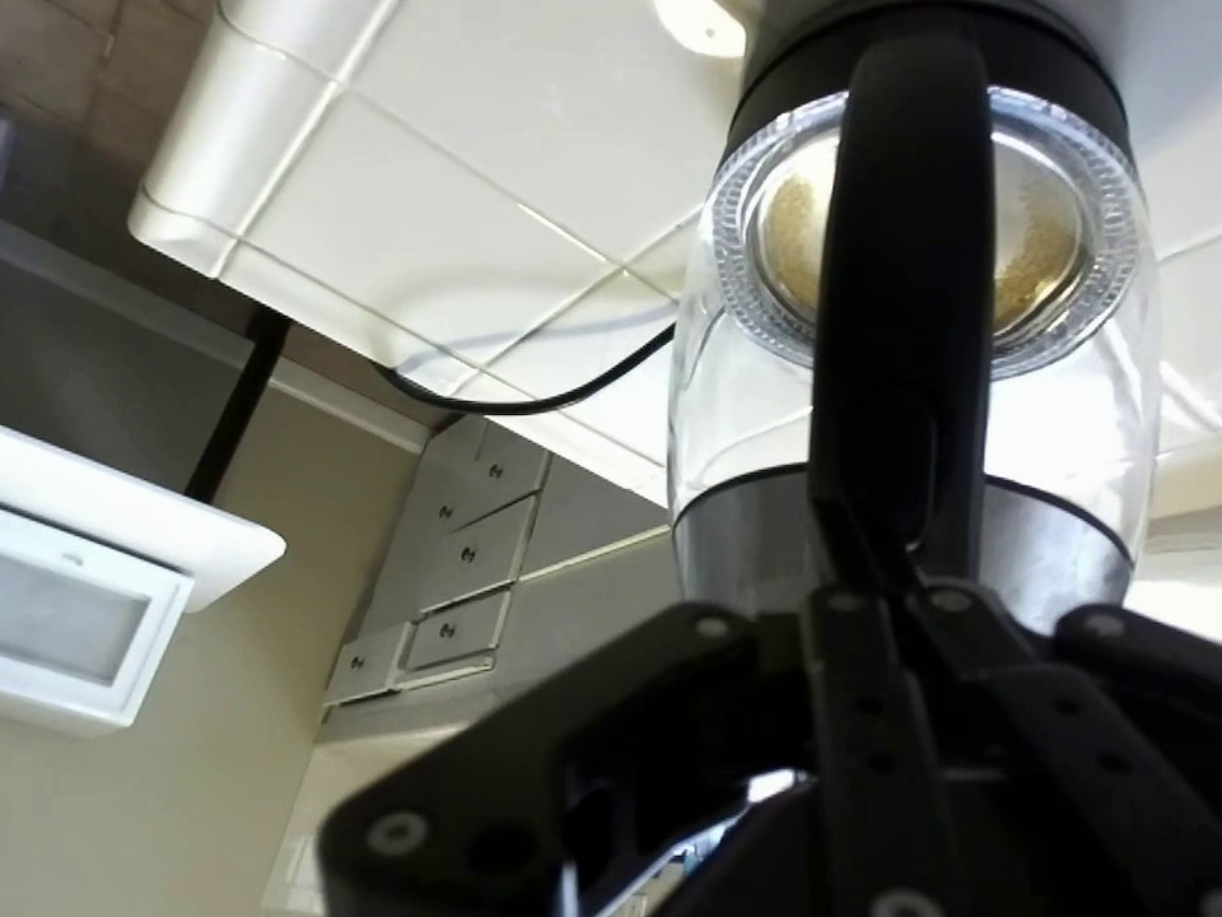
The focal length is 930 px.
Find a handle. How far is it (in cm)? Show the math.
Pixel: (903, 322)
Edge pixels: (821, 305), (992, 314)
Span in the image = √((992 - 821)² + (314 - 305)²) = 171 px
Physical span ≈ 3.4 cm
Depth = focal length × physical span / span in the image = 930 × 3.4 / 171 = 18.5 cm
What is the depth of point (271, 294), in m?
0.55
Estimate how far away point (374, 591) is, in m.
2.42
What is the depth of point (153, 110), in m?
1.78
